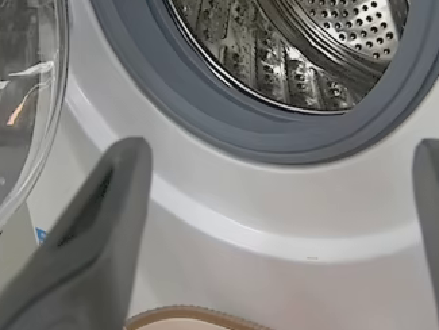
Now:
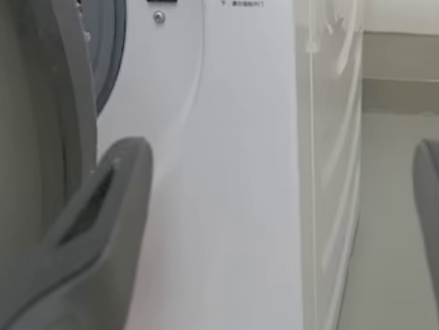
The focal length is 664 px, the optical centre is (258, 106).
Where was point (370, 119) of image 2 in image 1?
out of view
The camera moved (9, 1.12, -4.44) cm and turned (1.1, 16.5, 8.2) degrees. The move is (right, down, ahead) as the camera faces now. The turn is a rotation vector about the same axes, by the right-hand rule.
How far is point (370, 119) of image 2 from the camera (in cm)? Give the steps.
Match in image 1: out of view, so can't triangulate
Depth ~ 129.0 cm
